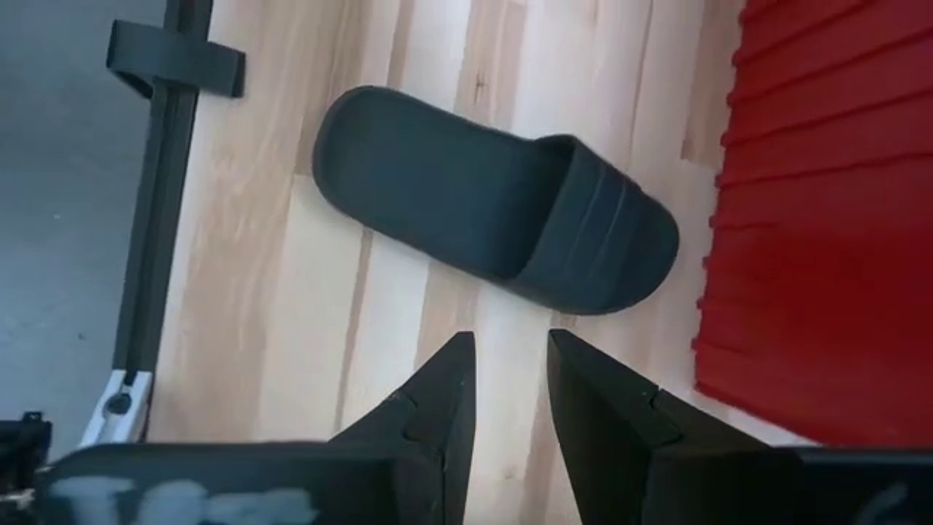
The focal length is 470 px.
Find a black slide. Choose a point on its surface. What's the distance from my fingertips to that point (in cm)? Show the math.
Where the fingertips would meet: at (513, 346), depth ~ 10.9 cm
Black slide: at (513, 206), depth ~ 28.1 cm
Forward = object depth - fingertip depth = 28.1 - 10.9 = 17.2 cm
Right of the fingertips ~ 1.7 cm
Down from the fingertips ~ -5.4 cm
Distance = sqrt(forward**2 + right**2 + down**2) = sqrt(17.2**2 + 1.7**2 + (-5.4)**2) = 18.1 cm
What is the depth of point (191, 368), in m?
0.26
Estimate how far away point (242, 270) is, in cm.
26.7
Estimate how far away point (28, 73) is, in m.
0.90
